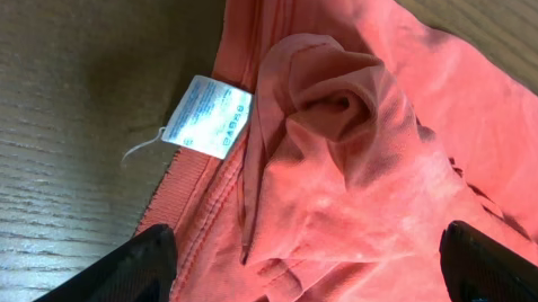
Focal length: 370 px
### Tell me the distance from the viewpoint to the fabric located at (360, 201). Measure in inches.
About 6.2 inches from the camera.

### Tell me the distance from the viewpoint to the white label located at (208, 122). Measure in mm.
Approximately 159 millimeters.

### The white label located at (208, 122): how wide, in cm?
Approximately 2.9 centimeters.

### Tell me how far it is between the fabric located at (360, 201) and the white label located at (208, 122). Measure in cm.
Estimated: 7.4 centimeters.

